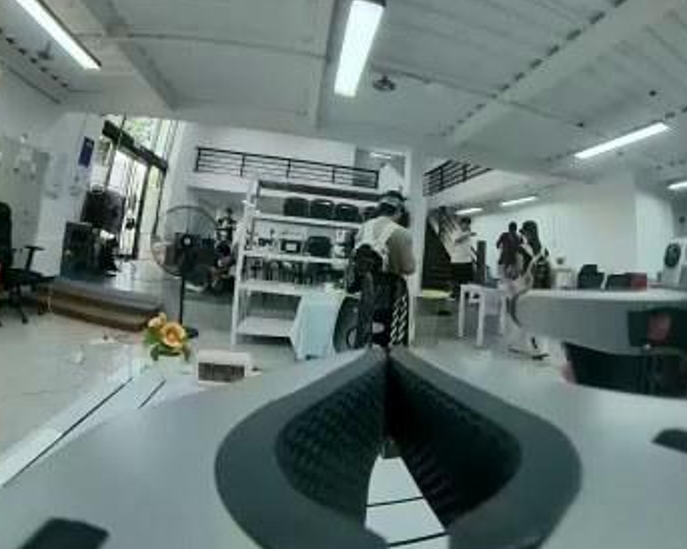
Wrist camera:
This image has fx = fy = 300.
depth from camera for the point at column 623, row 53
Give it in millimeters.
1408mm
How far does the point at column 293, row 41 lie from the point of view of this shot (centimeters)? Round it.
213cm
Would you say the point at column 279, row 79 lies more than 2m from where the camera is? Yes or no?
Yes
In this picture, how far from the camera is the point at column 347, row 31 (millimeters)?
1530mm
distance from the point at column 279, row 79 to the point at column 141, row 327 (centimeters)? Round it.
314cm
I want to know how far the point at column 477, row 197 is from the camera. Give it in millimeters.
5183mm
